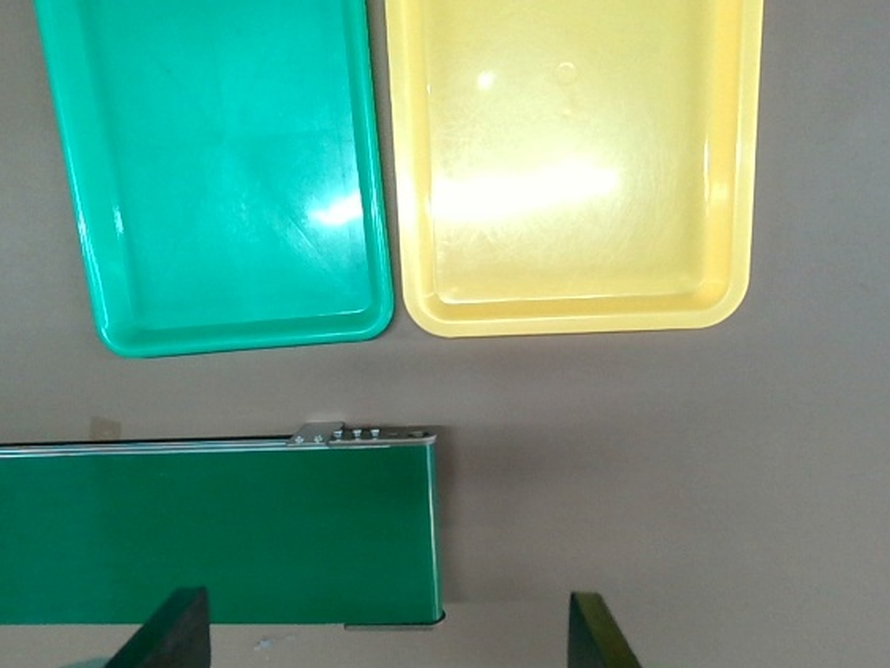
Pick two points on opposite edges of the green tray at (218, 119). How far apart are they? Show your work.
Actual size: about 24.8 cm
Opposite edges: (71, 182), (376, 153)
Size in pixels = sqrt((376 - 71)^2 + (182 - 153)^2) = 306 px
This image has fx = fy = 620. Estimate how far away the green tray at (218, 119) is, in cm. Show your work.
Depth = focal length * actual size / size in pixels = 620 * 24.8 / 306 = 50.2 cm
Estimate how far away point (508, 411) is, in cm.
52.6
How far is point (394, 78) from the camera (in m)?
0.454
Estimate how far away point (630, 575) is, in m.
0.548
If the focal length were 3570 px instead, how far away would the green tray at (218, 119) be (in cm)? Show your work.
Depth = focal length * actual size / size in pixels = 3570 * 24.8 / 306 = 289.3 cm
